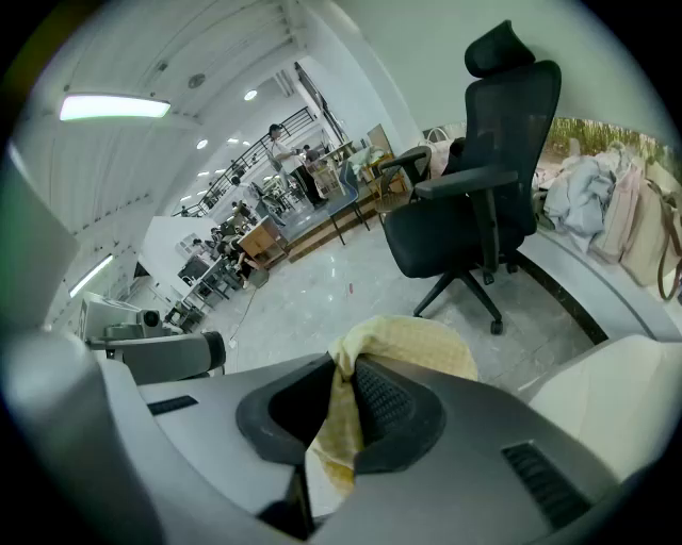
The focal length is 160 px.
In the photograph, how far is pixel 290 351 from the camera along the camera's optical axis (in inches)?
46.18

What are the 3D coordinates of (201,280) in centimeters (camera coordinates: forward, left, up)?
(309.5, 339.6, -12.8)

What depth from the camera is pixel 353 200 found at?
5.424 feet

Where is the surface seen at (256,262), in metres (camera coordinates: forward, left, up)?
(2.707, 1.604, 0.232)

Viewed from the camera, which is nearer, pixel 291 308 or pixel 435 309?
pixel 435 309

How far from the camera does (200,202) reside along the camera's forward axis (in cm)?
310.3

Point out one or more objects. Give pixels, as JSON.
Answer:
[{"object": "cloth", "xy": [343, 411]}]

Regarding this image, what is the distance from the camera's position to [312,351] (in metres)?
1.06

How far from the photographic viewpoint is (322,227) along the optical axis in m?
2.48

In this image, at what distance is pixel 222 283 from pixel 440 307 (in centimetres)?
439.4

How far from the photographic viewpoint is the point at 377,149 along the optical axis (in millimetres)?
1352

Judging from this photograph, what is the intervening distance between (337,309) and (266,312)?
1.07 meters

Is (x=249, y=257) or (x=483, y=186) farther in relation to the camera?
(x=249, y=257)

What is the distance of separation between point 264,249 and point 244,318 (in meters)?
1.21

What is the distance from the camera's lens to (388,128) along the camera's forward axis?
1.26m

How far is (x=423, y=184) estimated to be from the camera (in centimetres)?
29.4

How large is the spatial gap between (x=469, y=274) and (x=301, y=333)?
123.5 cm

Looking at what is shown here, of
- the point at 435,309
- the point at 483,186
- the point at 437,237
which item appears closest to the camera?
the point at 483,186
